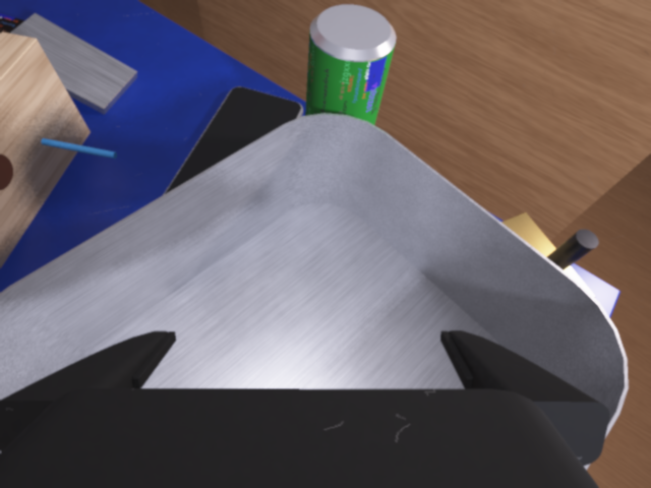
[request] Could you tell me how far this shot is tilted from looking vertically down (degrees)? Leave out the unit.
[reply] 30
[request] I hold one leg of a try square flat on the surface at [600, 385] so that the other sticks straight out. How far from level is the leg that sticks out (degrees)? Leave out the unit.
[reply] 0
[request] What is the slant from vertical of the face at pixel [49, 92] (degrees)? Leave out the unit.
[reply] 0
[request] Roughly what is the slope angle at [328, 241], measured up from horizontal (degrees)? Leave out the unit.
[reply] 0
